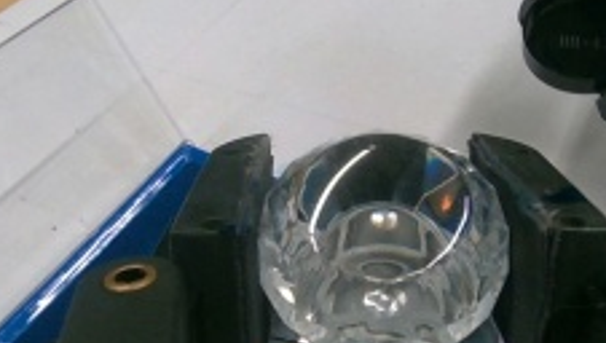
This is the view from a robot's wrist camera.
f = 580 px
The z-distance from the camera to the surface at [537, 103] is 33.5 centimeters.
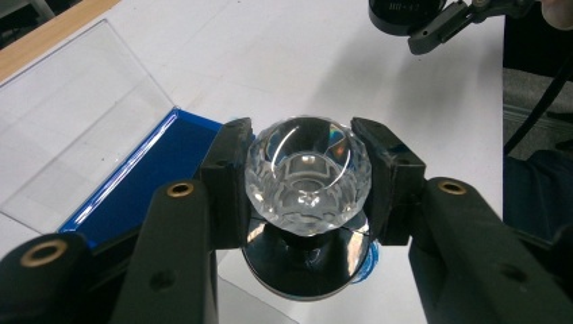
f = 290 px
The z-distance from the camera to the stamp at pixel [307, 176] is 8.8 centimeters.
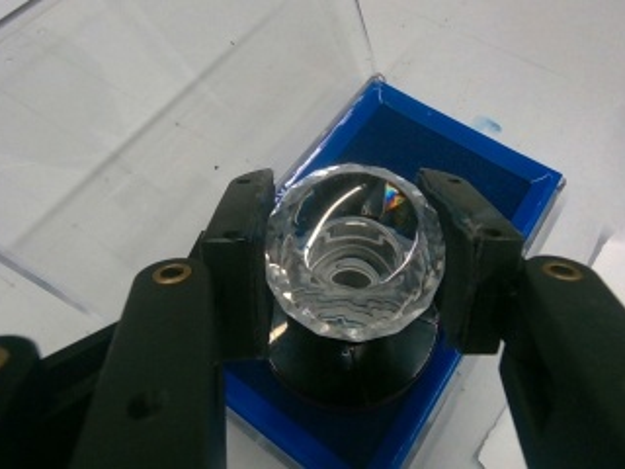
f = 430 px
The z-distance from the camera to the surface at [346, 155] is 16.1 centimeters.
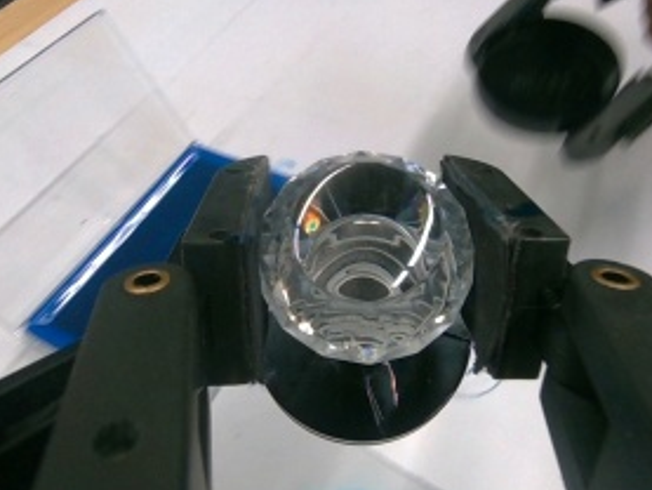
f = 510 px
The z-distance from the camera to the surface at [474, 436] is 20.7 centimeters.
